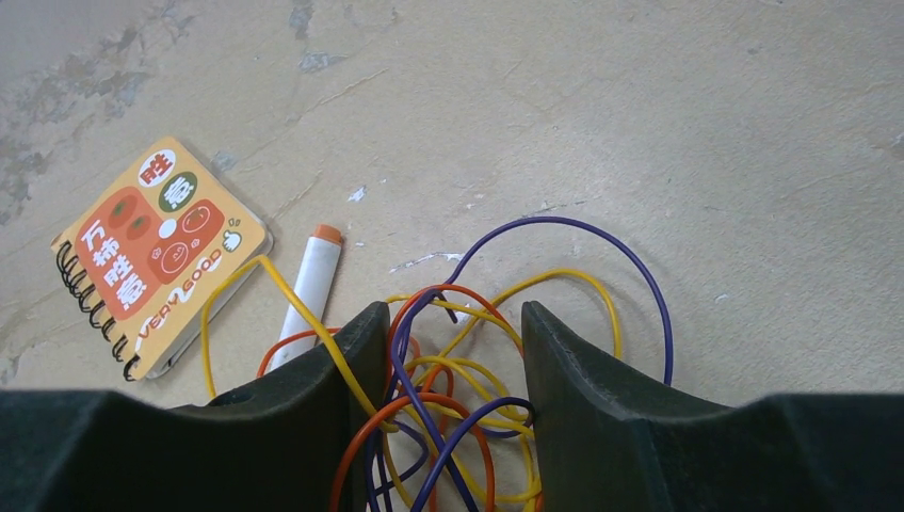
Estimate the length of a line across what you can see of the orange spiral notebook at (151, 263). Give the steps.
True size ≈ 8.6 cm
Edges: (91, 324), (227, 188)
Size in pixels = sqrt((227 - 91)^2 + (324 - 188)^2) = 192 px
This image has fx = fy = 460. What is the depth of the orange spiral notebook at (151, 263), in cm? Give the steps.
Distance = focal length * true size / size in pixels = 460 * 8.6 / 192 = 20.6 cm
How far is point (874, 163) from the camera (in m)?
0.137
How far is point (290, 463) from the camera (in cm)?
6.0
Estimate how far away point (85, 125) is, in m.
0.280
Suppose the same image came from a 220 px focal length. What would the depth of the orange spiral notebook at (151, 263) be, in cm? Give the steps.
Distance = focal length * true size / size in pixels = 220 * 8.6 / 192 = 9.9 cm
